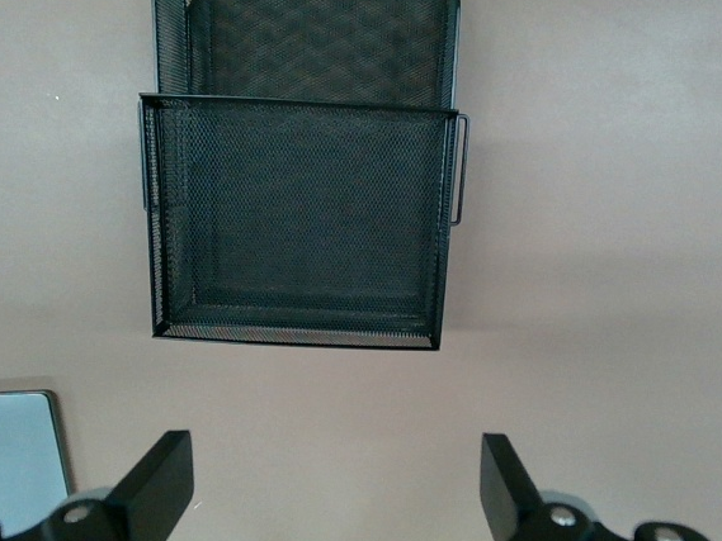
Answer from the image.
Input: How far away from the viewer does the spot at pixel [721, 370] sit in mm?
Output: ~575 mm
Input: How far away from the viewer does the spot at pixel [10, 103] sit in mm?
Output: ~526 mm
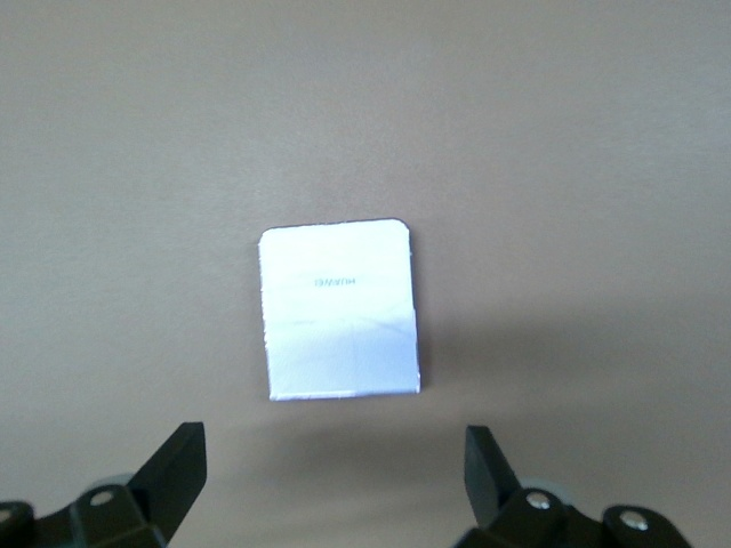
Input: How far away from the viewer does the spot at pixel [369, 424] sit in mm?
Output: ~231 mm
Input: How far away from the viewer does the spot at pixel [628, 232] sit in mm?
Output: ~228 mm
